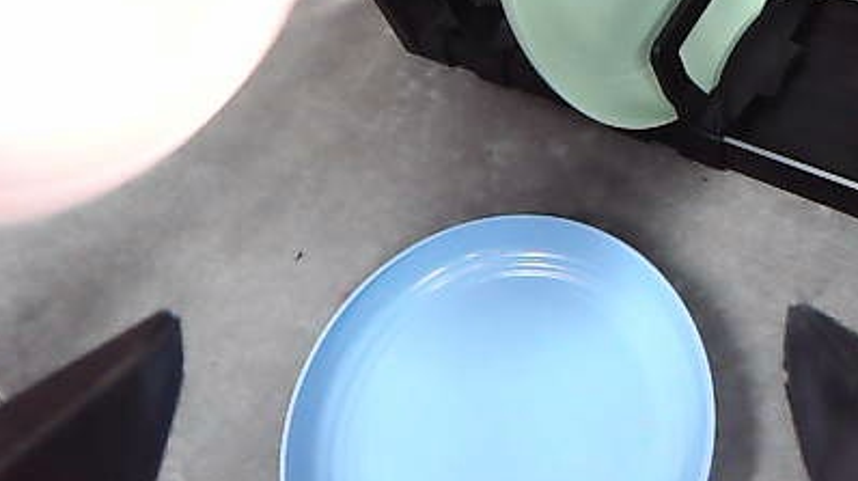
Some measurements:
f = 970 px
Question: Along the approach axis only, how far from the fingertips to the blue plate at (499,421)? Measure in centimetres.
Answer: 25.1 centimetres

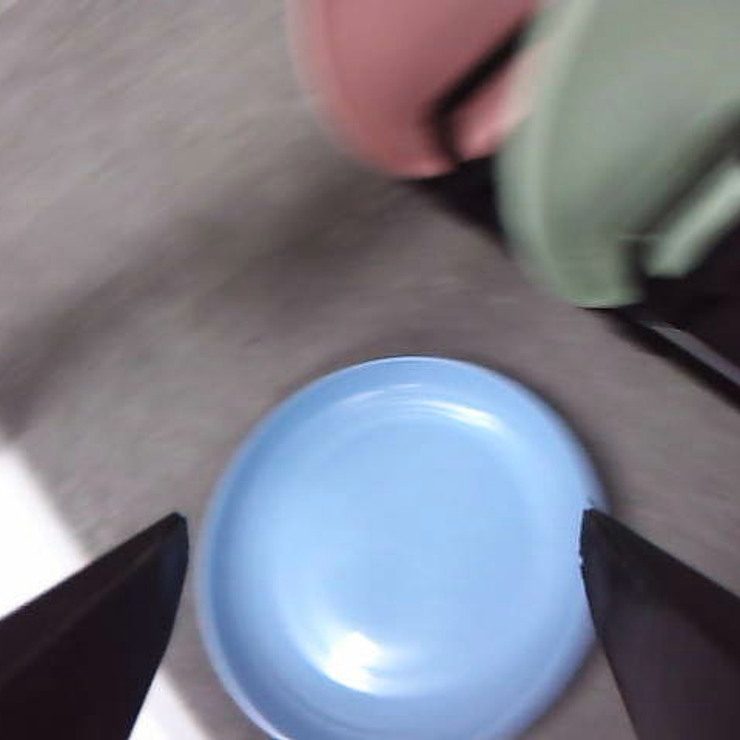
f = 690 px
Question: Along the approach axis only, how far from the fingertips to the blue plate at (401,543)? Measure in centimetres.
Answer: 19.3 centimetres

